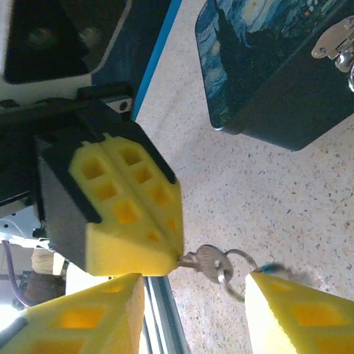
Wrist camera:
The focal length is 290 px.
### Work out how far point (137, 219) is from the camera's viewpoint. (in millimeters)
119 millimeters.

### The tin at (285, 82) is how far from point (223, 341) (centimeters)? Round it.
22 centimeters.

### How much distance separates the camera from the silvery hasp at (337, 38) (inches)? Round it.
5 inches.

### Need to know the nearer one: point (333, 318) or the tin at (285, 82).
Point (333, 318).

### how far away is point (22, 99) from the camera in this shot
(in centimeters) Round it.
13 centimeters.

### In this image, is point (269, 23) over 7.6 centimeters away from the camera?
Yes.

